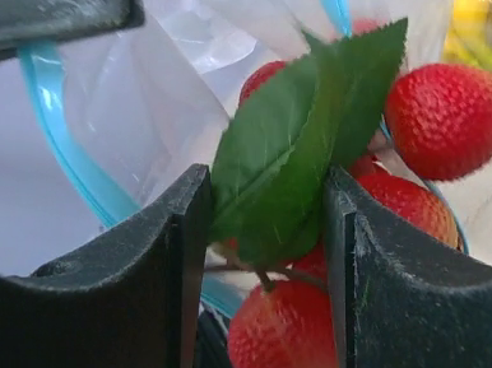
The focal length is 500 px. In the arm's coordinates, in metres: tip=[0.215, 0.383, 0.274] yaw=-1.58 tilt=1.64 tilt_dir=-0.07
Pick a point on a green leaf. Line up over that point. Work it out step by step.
Green leaf: at (275, 149)
Where the gripper would land: (264, 174)
Offset right in the picture ~ 0.015 m
Offset up in the picture ~ -0.007 m (measured parallel to the ground, though from here the point appears above the landing spot)
Picture right, in the arm's axes = (cos(yaw), sin(yaw)) = (cos(-1.58), sin(-1.58)) = (-0.009, -1.000)
Picture up, in the arm's axes = (-sin(yaw), cos(yaw)) = (1.000, -0.009)
Move = offset right * picture right + offset up * picture up = 0.015 * (-0.009, -1.000) + (-0.007) * (1.000, -0.009) = (-0.007, -0.015) m
New position = tip + move = (0.215, 0.383) + (-0.007, -0.015) = (0.208, 0.368) m
Distance to move = sqrt((-0.007)**2 + (-0.015)**2) = 0.017 m
Lined up before moving (within 0.02 m)? 0.017 < 0.02, so yes
